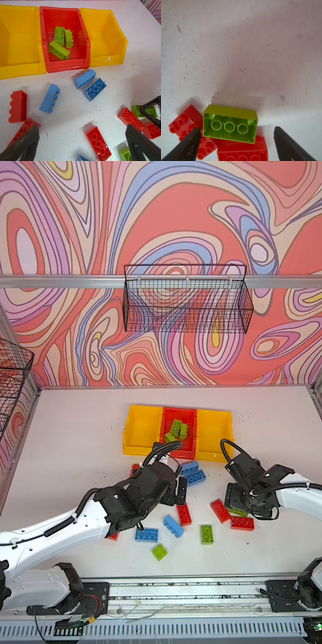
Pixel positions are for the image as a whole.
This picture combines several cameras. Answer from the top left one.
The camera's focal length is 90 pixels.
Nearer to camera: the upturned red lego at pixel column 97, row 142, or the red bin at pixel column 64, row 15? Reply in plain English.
The upturned red lego sits closer.
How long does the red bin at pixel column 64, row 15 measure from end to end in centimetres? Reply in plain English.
I'd guess 18.4 centimetres.
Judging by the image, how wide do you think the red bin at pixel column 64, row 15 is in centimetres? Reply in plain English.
12.0 centimetres, roughly.
